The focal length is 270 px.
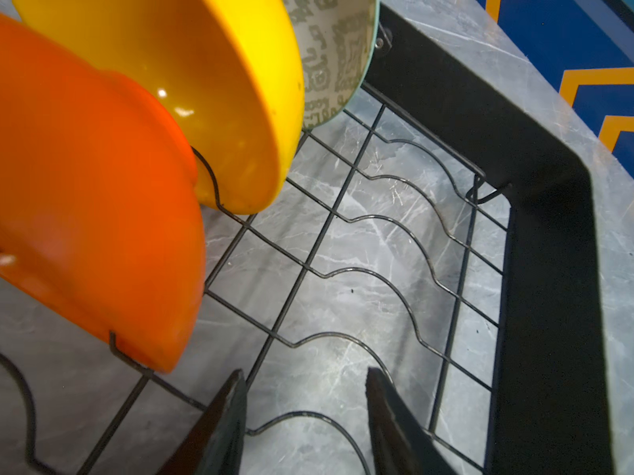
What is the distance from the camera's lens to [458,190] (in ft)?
0.764

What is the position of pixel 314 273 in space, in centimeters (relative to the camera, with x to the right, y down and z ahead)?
(-0.2, 2.0, 16.4)

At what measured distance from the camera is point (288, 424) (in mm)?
135

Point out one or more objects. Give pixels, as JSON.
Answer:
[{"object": "orange bowl", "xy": [79, 206]}]

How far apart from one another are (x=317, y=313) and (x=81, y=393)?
113 mm

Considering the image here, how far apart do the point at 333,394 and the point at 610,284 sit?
299mm

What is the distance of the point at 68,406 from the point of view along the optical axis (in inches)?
4.31

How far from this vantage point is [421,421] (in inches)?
6.30

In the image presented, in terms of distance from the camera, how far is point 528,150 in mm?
200

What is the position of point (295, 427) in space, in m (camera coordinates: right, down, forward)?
(-0.011, 0.089, 0.136)

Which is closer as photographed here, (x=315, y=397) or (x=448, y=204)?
(x=315, y=397)

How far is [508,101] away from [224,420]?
236 millimetres

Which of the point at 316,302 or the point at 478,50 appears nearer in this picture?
the point at 316,302

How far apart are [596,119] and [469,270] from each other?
0.399 m

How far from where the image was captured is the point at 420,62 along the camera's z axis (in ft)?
0.633

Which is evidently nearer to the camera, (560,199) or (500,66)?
(560,199)

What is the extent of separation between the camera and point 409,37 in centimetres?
18.3

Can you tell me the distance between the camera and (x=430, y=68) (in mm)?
194
